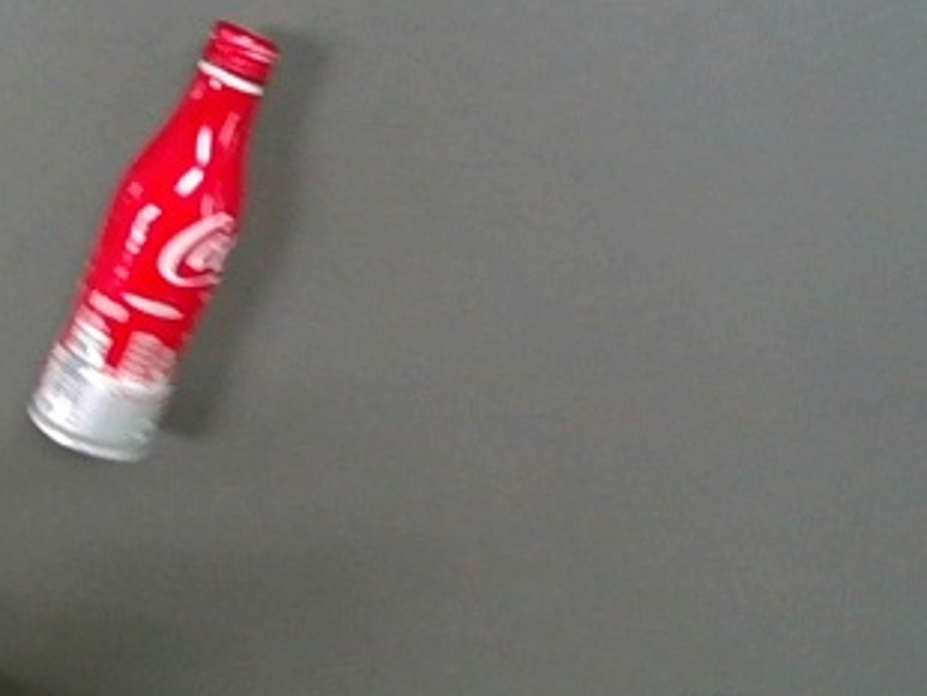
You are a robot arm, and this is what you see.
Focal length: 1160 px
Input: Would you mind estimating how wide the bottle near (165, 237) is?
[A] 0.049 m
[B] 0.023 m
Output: [A] 0.049 m
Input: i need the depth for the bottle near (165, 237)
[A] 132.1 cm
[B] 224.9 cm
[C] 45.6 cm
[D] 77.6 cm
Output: [C] 45.6 cm
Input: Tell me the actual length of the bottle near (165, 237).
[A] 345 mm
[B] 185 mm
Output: [B] 185 mm
